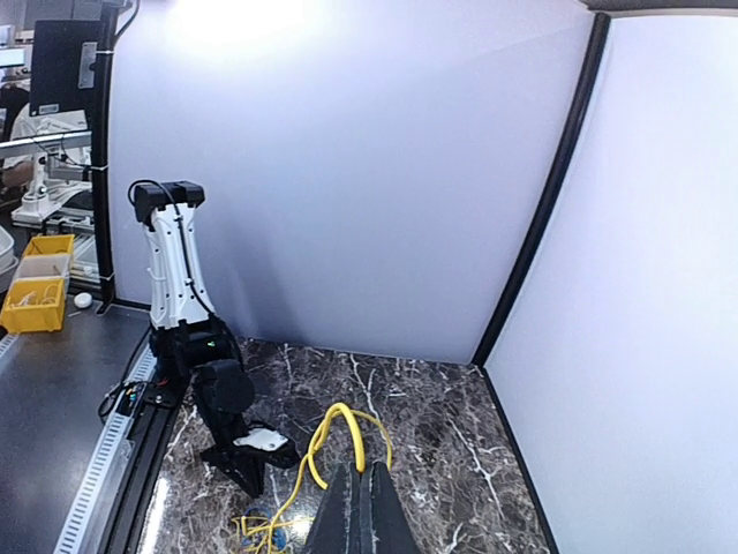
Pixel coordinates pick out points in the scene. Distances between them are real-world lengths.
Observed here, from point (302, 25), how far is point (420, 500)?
905 mm

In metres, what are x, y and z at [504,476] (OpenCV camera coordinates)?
(0.300, 0.406, 0.704)

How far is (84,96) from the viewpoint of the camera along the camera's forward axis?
715 mm

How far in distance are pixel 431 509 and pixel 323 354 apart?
0.446 meters

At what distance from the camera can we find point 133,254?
854mm

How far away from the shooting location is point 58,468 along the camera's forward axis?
0.483 metres

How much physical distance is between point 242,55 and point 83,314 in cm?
71.1

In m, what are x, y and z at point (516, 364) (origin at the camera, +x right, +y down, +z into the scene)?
(0.386, 0.211, 0.901)

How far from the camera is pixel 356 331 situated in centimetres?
100.1

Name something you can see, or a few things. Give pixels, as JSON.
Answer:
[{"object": "cable", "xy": [355, 431]}]

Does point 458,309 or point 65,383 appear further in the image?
point 458,309

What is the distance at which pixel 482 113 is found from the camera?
0.753 metres

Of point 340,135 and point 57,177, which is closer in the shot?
point 340,135

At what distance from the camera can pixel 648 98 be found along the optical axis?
21.08 inches

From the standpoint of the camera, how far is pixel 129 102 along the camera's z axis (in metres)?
0.678

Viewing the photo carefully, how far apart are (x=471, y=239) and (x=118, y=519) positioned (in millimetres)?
906

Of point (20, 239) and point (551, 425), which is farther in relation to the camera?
point (20, 239)

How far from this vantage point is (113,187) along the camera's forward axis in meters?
0.764
